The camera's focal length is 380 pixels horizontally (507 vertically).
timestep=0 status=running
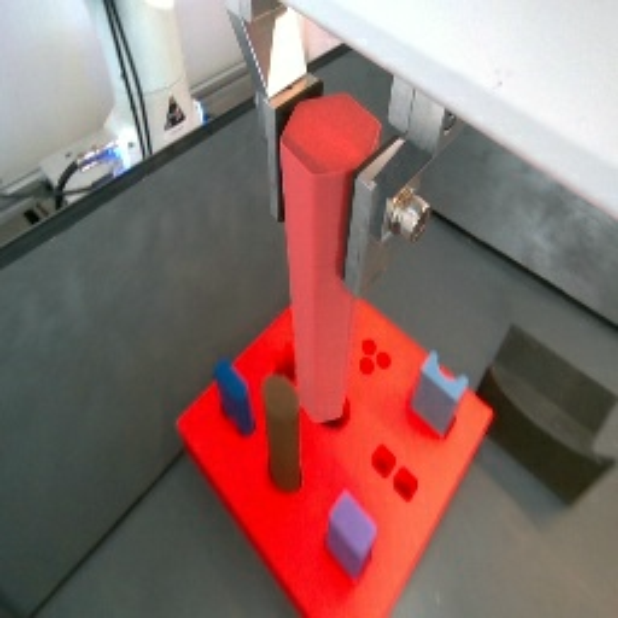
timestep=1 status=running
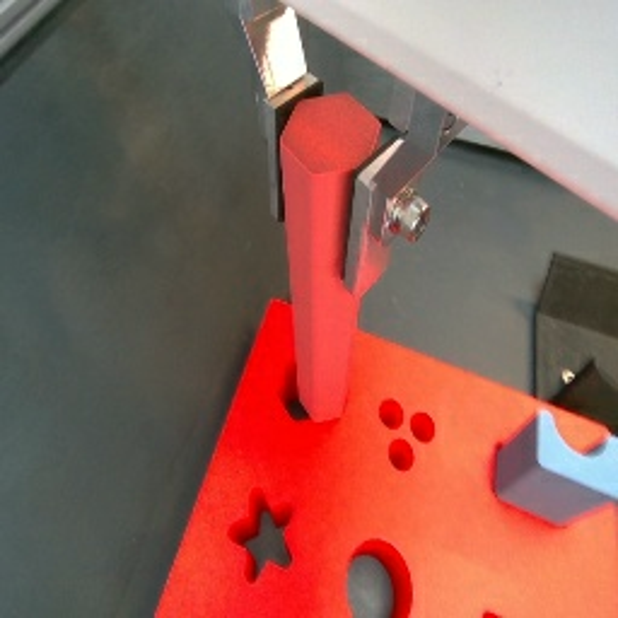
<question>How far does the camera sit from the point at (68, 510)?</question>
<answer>It's about 19.9 centimeters away.</answer>
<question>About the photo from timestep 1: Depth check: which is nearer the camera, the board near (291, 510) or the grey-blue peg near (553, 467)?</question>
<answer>The closer one is the grey-blue peg.</answer>
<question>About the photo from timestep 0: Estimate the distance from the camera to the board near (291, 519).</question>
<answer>Roughly 33.2 centimeters from the viewpoint.</answer>
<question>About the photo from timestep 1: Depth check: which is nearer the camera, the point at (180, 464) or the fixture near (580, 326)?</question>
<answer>That would be the point at (180, 464).</answer>
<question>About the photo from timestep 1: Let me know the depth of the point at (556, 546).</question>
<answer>The depth is 20.8 centimeters.</answer>
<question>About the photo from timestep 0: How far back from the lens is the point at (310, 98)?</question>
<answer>Approximately 13.8 centimeters.</answer>
